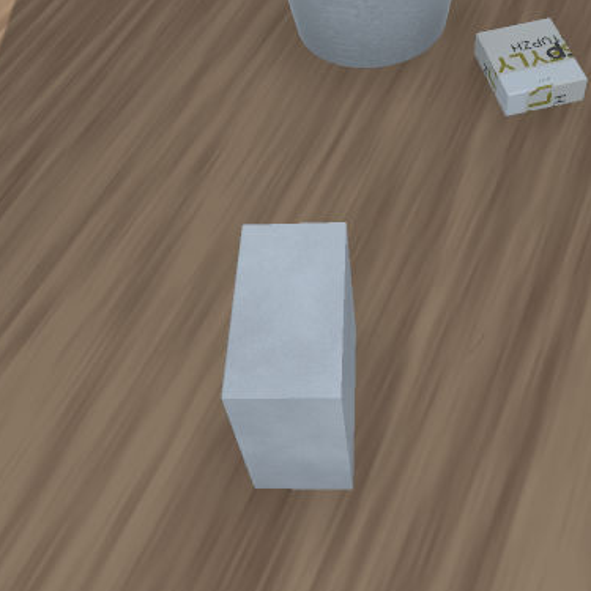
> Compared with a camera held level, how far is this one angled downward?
Approx. 54°
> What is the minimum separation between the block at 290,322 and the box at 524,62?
Approx. 6.1 inches
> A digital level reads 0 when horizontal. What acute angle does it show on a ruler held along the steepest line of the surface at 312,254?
Approx. 0°
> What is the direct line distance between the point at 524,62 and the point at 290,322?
Approx. 9.4 inches
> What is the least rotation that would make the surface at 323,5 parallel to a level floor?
Approx. 84°
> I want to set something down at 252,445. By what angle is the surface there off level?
Approx. 90°
